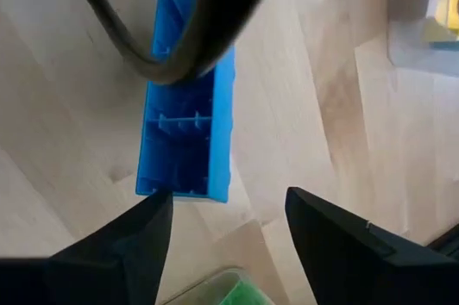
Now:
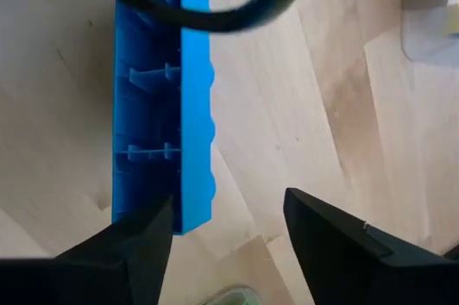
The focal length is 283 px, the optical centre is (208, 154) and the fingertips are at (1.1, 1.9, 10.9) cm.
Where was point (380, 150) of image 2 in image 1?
[366, 146]
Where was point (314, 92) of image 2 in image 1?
[310, 88]
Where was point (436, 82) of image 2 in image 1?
[416, 87]
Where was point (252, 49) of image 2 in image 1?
[258, 44]
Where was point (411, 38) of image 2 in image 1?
[396, 45]
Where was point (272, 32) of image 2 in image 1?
[275, 30]
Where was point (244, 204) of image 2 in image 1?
[243, 188]
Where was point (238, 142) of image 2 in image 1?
[242, 129]
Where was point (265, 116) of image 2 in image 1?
[267, 107]
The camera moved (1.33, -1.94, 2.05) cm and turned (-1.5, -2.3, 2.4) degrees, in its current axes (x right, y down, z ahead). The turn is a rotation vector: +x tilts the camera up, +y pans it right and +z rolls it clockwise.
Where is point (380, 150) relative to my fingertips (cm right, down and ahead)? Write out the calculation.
In image 1: (366, 146)
Lens distortion: small
With the camera's turn undone = (366, 146) rotated by (1.5, 2.3, -2.4) degrees = (381, 131)
Shift in y = 131 - 150 = -19 px
Pixels from centre = 131 - 154 = -23 px
Depth = (focal length * move down - pixels from centre * move ahead) / shift = (283 * (-1.94) - (-23) * 2.05) / (-19) = (-549.02 - (-47.15)) / (-19) = -501.87 / (-19) = 26.4 cm
Right of the camera ~ 16.3 cm
Down from the camera ~ -0.4 cm
From the fingertips = (right, down, depth) - fingertips = (16.3, -0.4, 26.4) - (1.1, 1.9, 10.9) = (15.2, -2.3, 15.5) cm
Between the fingers? no
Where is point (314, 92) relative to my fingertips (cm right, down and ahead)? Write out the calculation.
In image 1: (310, 88)
Lens distortion: small
With the camera's turn undone = (310, 88) rotated by (1.5, 2.3, -2.4) degrees = (321, 74)
Shift in y = 74 - 92 = -18 px
Pixels from centre = 74 - 154 = -80 px
Depth = (focal length * move down - pixels from centre * move ahead) / shift = (283 * (-1.94) - (-80) * 2.05) / (-18) = (-549.02 - (-164)) / (-18) = -385.02 / (-18) = 21.4 cm
Right of the camera = (x - centre x) * depth / focal length = (314 - 208) * 21.4 / 283 = 8.0 cm
Down from the camera = (y - centre y) * depth / focal length = (92 - 154) * 21.4 / 283 = -4.7 cm
From the fingertips = (right, down, depth) - fingertips = (8.0, -4.7, 21.4) - (1.1, 1.9, 10.9) = (6.9, -6.6, 10.5) cm
Between the fingers? no
